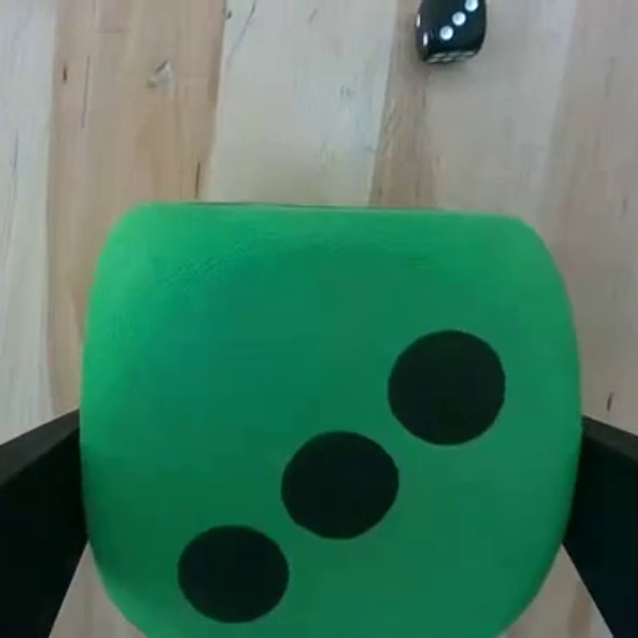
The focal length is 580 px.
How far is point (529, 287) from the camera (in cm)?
8.0
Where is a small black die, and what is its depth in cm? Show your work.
Position in the image: (443, 34)
Endpoints: (415, 31), (484, 31)
Size in pixels = 484 − 415 = 69 px
Actual size ≈ 1.6 cm
Distance from the camera = focal length × actual size / size in pixels = 580 × 1.6 / 69 = 13.4 cm
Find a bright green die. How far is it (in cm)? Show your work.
Position in the image: (332, 365)
Endpoints: (82, 419), (578, 423)
Size in pixels = √((578 − 82)² + (423 − 419)²) = 496 px
Actual size ≈ 7.2 cm
Distance from the camera = focal length × actual size / size in pixels = 580 × 7.2 / 496 = 8.4 cm
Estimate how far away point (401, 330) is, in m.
0.078
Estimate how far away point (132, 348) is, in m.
0.079
